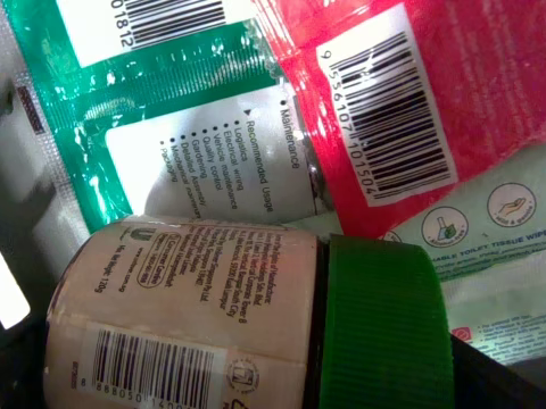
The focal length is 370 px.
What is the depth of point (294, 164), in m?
0.113
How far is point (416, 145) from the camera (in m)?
0.094
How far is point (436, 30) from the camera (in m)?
0.083
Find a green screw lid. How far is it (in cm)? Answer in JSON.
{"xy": [385, 328], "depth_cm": 6.9}
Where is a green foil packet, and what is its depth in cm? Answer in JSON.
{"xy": [157, 115], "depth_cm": 11.3}
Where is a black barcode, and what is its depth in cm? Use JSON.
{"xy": [150, 364], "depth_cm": 6.8}
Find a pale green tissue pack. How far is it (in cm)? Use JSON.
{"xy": [510, 227], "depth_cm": 10.9}
